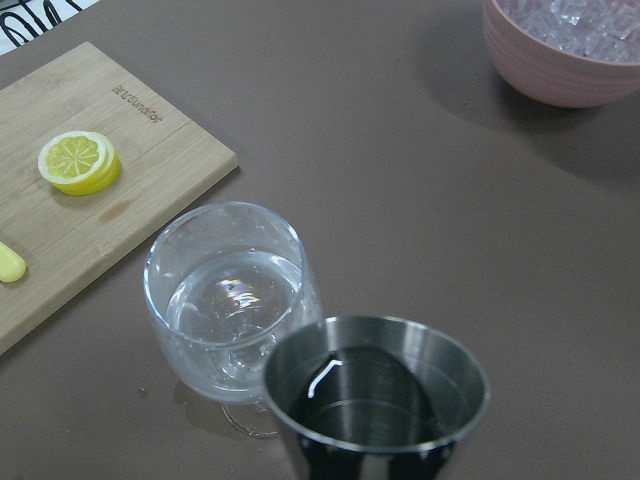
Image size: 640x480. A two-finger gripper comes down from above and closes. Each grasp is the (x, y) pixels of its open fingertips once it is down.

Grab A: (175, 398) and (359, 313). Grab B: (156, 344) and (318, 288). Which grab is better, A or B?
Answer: B

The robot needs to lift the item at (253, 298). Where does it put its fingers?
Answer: [[144, 358], [324, 285]]

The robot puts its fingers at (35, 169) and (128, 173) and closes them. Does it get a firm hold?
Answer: Yes

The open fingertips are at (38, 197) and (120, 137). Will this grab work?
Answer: Yes

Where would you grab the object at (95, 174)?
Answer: [[38, 190], [126, 146]]

